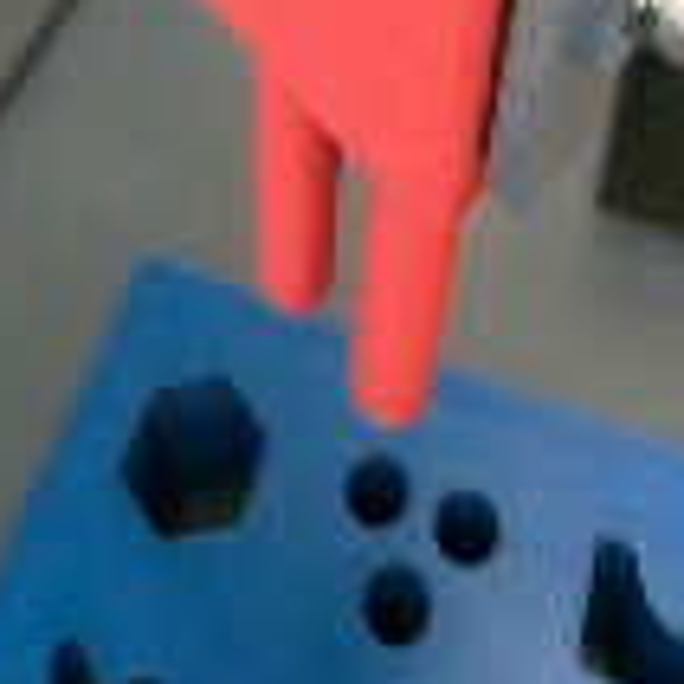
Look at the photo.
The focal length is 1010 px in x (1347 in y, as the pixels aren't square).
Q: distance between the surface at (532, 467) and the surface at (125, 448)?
The surface at (532, 467) and the surface at (125, 448) are 0.120 metres apart.
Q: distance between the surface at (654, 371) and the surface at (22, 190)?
The surface at (654, 371) and the surface at (22, 190) are 0.257 metres apart.
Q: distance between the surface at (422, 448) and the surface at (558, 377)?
The surface at (422, 448) and the surface at (558, 377) are 0.090 metres apart.
